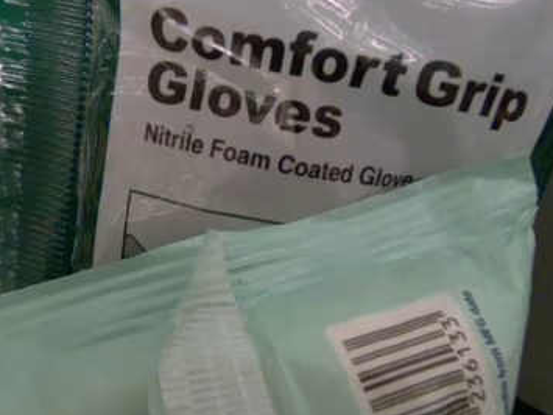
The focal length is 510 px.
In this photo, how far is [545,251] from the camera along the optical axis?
0.100 m

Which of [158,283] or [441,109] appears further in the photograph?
[441,109]

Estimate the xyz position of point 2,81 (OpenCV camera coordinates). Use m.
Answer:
(-0.045, -0.021, 0.080)

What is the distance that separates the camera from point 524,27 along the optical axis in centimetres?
8.6

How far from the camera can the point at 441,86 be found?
0.087 m

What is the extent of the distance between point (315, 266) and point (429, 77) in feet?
0.125

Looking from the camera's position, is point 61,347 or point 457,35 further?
point 457,35

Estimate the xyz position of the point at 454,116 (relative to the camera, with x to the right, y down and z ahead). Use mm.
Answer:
(29, -15, 89)

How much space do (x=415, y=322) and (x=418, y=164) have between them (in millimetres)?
31

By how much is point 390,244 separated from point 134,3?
53 millimetres

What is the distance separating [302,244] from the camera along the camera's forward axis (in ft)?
0.238

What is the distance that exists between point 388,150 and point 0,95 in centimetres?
6.5

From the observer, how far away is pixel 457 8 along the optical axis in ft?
0.277

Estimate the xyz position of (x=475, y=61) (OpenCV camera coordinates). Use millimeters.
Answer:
(32, -24, 86)

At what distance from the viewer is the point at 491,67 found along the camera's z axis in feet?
0.286

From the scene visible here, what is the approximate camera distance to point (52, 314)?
6.5 cm

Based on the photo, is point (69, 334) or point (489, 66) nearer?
point (69, 334)

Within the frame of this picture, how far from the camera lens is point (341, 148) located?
8.7 cm

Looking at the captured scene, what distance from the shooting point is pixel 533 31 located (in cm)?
8.7
